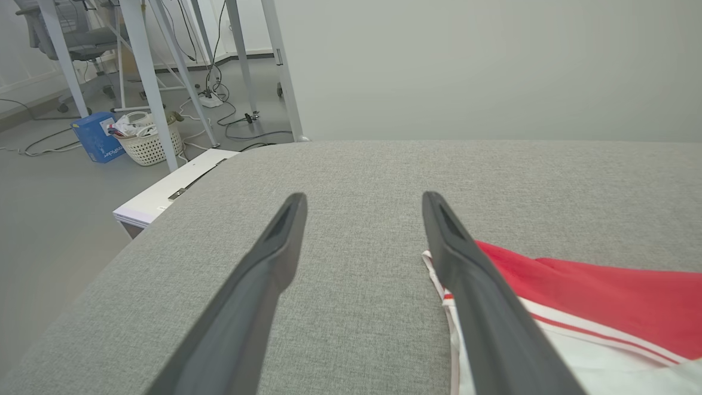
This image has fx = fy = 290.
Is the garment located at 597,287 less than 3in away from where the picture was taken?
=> no
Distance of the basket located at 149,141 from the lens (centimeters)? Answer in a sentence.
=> The basket located at 149,141 appears at a camera distance of 125.1cm.
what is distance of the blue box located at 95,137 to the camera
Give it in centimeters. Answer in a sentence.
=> Seen from the camera, the blue box located at 95,137 lies at a depth of 133.3cm.
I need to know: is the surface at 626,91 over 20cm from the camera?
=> yes
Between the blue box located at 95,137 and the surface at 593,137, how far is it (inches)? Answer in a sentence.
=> Going straight from the surface at 593,137 to the blue box located at 95,137 covers 73.5in.
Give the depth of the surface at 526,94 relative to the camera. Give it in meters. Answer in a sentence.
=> The surface at 526,94 sits 0.551m from the camera.
